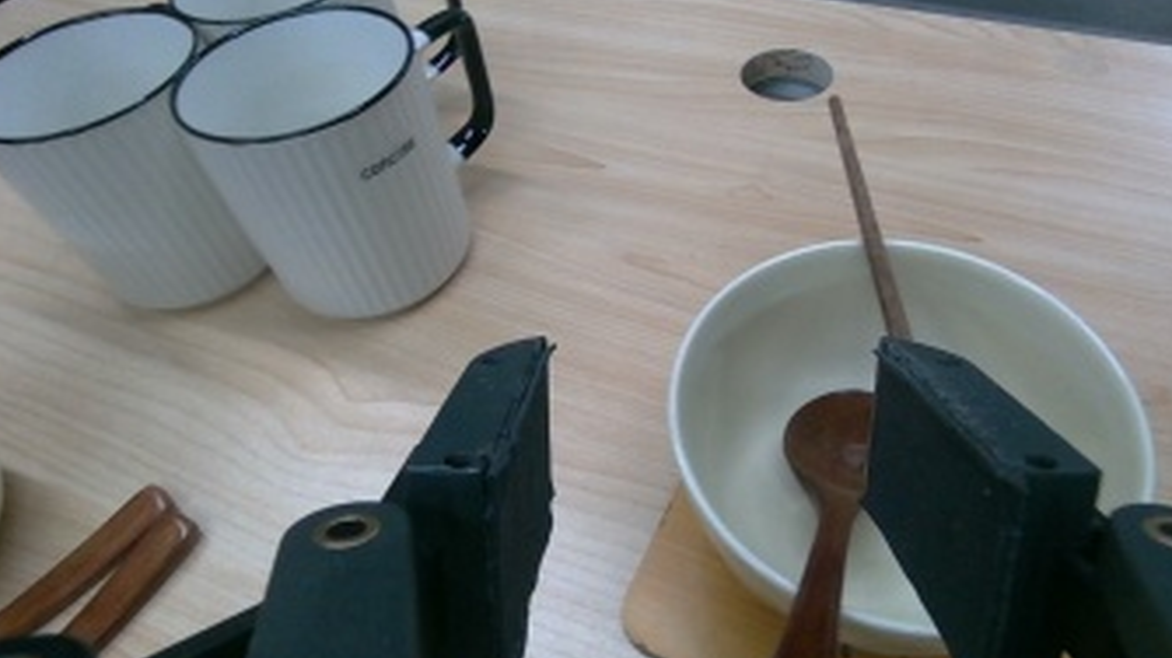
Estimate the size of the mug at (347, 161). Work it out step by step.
Real size ≈ 12.0 cm
Edge pixels: (311, 12), (385, 311)
Apparent size = √((385 - 311)² + (311 - 12)²) = 308 px
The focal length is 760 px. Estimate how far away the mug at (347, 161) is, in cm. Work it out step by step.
Distance from the camera = focal length × real size / apparent size = 760 × 12.0 / 308 = 29.6 cm
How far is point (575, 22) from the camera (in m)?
0.46
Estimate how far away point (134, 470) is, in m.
0.28
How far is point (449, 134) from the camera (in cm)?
39.8
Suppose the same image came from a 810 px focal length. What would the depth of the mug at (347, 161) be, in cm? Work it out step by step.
Distance from the camera = focal length × real size / apparent size = 810 × 12.0 / 308 = 31.6 cm
